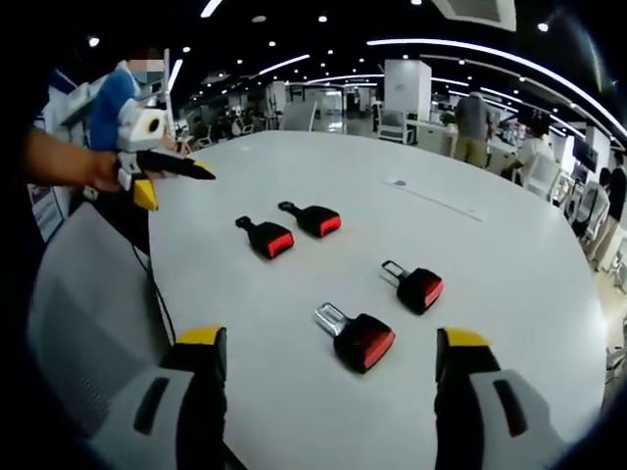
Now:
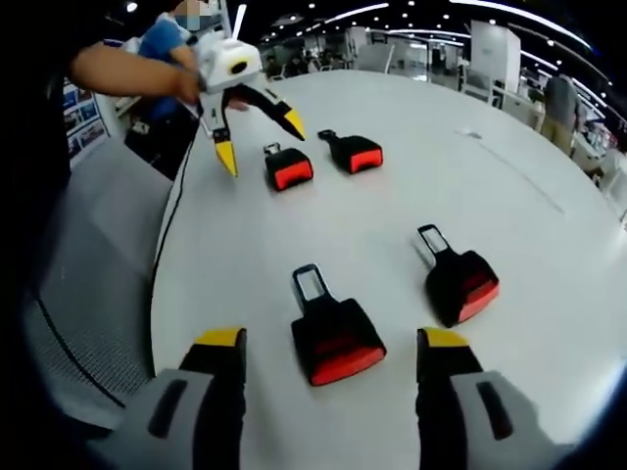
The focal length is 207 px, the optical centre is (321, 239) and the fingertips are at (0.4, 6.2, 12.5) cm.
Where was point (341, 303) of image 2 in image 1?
[356, 318]
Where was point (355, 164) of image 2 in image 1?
[323, 229]
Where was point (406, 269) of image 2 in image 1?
[381, 291]
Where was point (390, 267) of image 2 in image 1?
[371, 292]
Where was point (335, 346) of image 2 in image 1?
[365, 341]
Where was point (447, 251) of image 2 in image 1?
[403, 273]
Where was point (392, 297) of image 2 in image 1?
[380, 308]
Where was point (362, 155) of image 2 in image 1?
[327, 222]
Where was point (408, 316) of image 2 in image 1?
[393, 318]
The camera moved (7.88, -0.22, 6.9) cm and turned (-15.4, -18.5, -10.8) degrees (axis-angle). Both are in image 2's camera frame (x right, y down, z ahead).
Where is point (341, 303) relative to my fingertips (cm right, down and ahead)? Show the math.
Match in image 1: (356, 318)
Lens distortion: small
Corrected for the turn = (356, 318) rotated by (15.4, 18.5, 10.8) degrees = (415, 275)
Parallax in x = 415 - 341 = 74 px
Pixels from centre = 415 - 321 = 94 px
Depth = (focal length × move right - pixels from centre × move ahead) / parallax = (207 × 7.88 - 94 × 6.9) / 74 = (1631.16 - 648.6) / 74 = 982.56 / 74 = 13.3 cm
Right of the camera = (x - centre x) × depth / focal length = (341 - 321) × 13.3 / 207 = 1.3 cm
Down from the camera = (y - centre y) × depth / focal length = (303 - 239) × 13.3 / 207 = 4.1 cm
Offset = (right, down, depth) - fingertips = (1.3, 4.1, 13.3) - (0.4, 6.2, 12.5) = (0.9, -2.1, 0.8) cm
If I closed now, would that point be between the fingertips? no
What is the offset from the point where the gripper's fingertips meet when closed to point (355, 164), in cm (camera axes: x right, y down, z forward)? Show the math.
Match in image 1: (323, 229)
Lens distortion: small
Corrected for the turn = (323, 229) rotated by (15.4, 18.5, 10.8) degrees = (402, 176)
Parallax in x = 402 - 355 = 47 px
Pixels from centre = 402 - 321 = 81 px
Depth = (focal length × move right - pixels from centre × move ahead) / parallax = (207 × 7.88 - 81 × 6.9) / 47 = (1631.16 - 558.9) / 47 = 1072.26 / 47 = 22.8 cm
Right of the camera ≈ 3.9 cm
Down from the camera ≈ -8.8 cm
Offset = (right, down, depth) - fingertips = (3.9, -8.8, 22.8) - (0.4, 6.2, 12.5) = (3.5, -15.0, 10.3) cm
If I closed now, would that point be between the fingertips? no
